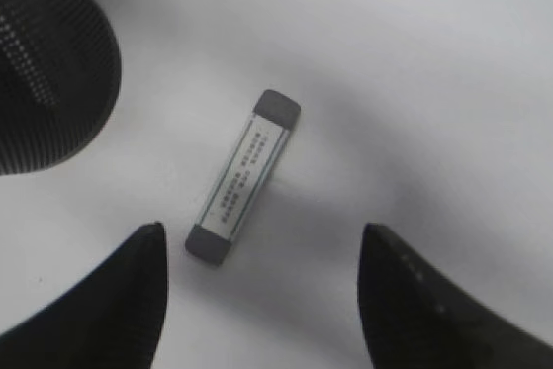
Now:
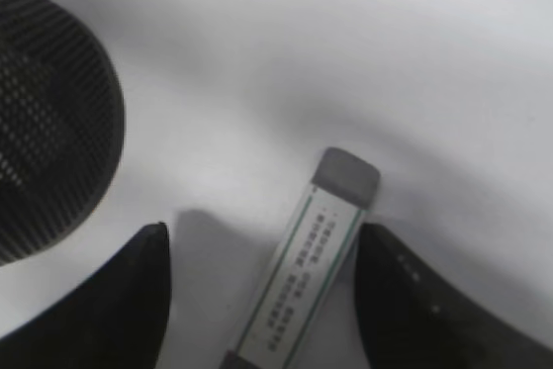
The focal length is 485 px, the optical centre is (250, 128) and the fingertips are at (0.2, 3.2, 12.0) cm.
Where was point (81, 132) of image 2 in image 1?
[92, 72]
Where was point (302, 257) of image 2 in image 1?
[245, 160]
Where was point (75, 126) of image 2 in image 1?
[89, 68]
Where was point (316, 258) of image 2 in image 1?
[254, 161]
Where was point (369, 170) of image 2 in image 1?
[293, 104]
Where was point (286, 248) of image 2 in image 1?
[234, 155]
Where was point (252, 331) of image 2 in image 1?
[211, 210]
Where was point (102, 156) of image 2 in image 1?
[106, 92]
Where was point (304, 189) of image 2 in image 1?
[247, 116]
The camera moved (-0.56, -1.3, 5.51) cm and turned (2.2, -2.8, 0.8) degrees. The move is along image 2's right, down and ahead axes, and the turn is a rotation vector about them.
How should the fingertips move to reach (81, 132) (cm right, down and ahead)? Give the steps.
Match in image 1: (92, 72)
Lens distortion: small
With the camera's turn undone = (92, 72) rotated by (-2.2, 2.8, -0.8) degrees = (118, 93)
Parallax in y = 93 - 132 = -39 px
Pixels from centre = 93 - 128 = -35 px
Depth = (focal length * move down - pixels from centre * move ahead) / parallax = (485 * (-1.3) - (-35) * 5.51) / (-39) = (-630.5 - (-192.85)) / (-39) = -437.65 / (-39) = 11.2 cm
Right of the camera = (x - centre x) * depth / focal length = (81 - 250) * 11.2 / 485 = -3.9 cm
Down from the camera = (y - centre y) * depth / focal length = (132 - 128) * 11.2 / 485 = 0.1 cm
From the fingertips = (right, down, depth) - fingertips = (-3.9, 0.1, 11.2) - (0.2, 3.2, 12.0) = (-4.1, -3.1, -0.8) cm
Is that point where the fingertips would close? no
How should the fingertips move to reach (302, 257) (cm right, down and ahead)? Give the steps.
Match in image 1: (245, 160)
Lens distortion: small
With the camera's turn undone = (245, 160) rotated by (-2.2, 2.8, -0.8) degrees = (269, 179)
Parallax in y = 179 - 257 = -78 px
Pixels from centre = 179 - 128 = 51 px
Depth = (focal length * move down - pixels from centre * move ahead) / parallax = (485 * (-1.3) - 51 * 5.51) / (-78) = (-630.5 - 281.01) / (-78) = -911.51 / (-78) = 11.7 cm
Right of the camera = (x - centre x) * depth / focal length = (302 - 250) * 11.7 / 485 = 1.3 cm
Down from the camera = (y - centre y) * depth / focal length = (257 - 128) * 11.7 / 485 = 3.1 cm
From the fingertips = (right, down, depth) - fingertips = (1.3, 3.1, 11.7) - (0.2, 3.2, 12.0) = (1.1, -0.1, -0.3) cm
Is that point where the fingertips would close? yes
